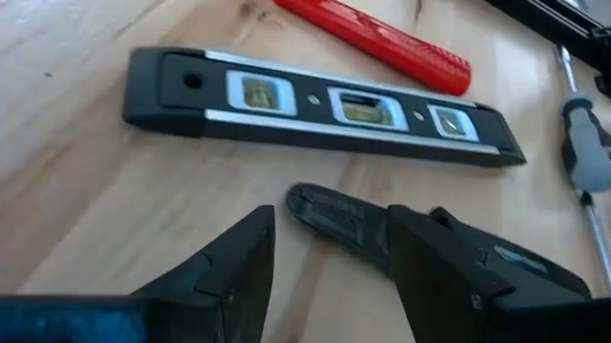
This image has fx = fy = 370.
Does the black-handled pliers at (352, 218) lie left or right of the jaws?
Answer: right
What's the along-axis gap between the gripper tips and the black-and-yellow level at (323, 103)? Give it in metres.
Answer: 0.084 m
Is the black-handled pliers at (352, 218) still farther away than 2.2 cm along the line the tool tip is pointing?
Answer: yes
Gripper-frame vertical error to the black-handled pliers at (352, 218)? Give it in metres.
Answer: down: 0.023 m
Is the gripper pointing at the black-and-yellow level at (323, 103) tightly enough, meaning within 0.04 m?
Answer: yes
